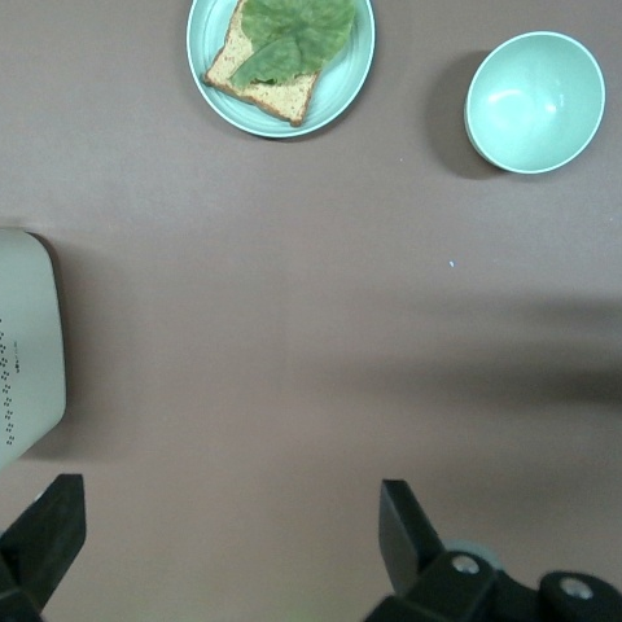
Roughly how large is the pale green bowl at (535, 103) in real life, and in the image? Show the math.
Real size ≈ 13.5 cm
Edges: (535, 33), (535, 172)
Size in the image = 172 - 33 = 139 px
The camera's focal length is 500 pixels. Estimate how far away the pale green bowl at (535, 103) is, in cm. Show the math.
Depth = focal length · real size / size in the image = 500 · 13.5 / 139 = 48.6 cm
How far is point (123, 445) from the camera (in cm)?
63.9
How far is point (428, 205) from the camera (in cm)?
57.1
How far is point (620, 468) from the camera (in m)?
0.612
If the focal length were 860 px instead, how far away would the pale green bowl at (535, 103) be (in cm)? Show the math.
Depth = focal length · real size / size in the image = 860 · 13.5 / 139 = 83.5 cm
